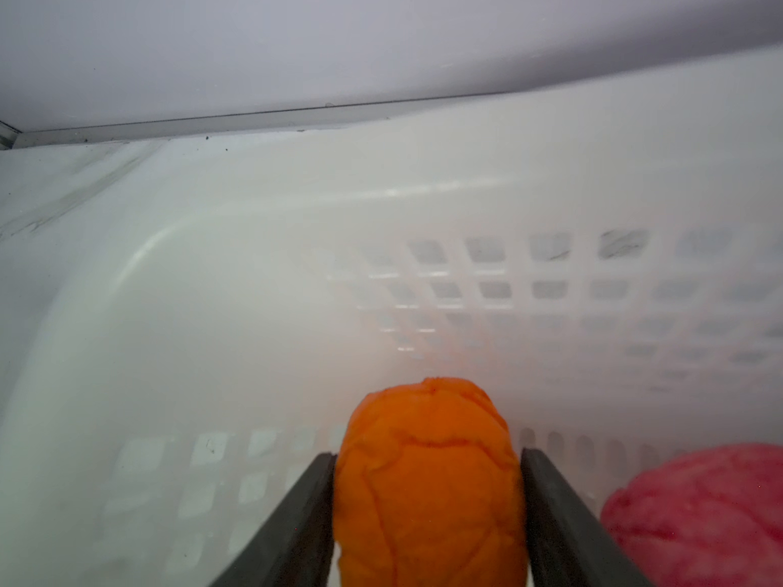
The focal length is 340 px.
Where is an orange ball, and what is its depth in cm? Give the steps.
Pixel: (427, 469)
Opposite edges: (335, 482), (521, 482)
Size in the image = 521 − 335 = 186 px
Real size ≈ 4.4 cm
Distance = focal length × real size ÷ size in the image = 340 × 4.4 ÷ 186 = 8.0 cm
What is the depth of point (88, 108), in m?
0.32
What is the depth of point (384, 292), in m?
0.08
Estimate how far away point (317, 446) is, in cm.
10.4
